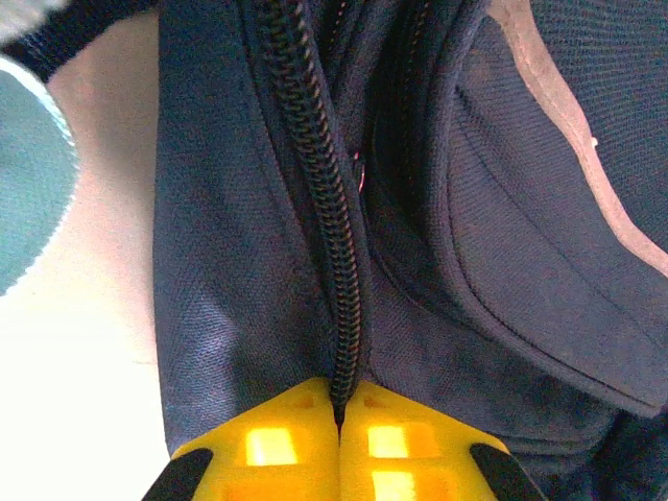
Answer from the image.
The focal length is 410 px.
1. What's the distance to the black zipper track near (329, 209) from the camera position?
about 80 millimetres
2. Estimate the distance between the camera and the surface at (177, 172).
about 89 millimetres
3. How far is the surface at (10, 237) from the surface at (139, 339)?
about 41 millimetres
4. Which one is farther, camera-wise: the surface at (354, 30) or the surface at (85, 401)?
the surface at (85, 401)
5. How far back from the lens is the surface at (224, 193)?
about 87 millimetres
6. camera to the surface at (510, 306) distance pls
about 111 millimetres
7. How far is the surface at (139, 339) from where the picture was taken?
about 113 millimetres
